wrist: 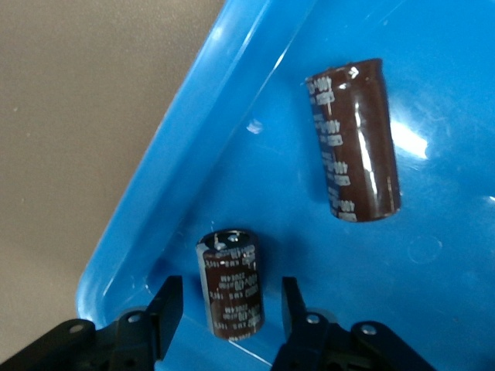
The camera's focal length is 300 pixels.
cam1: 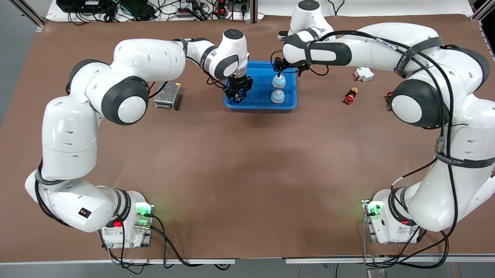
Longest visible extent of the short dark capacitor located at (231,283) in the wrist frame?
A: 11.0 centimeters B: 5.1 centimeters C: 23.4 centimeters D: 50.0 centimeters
B
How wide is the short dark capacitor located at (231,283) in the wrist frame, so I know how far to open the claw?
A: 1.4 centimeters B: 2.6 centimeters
B
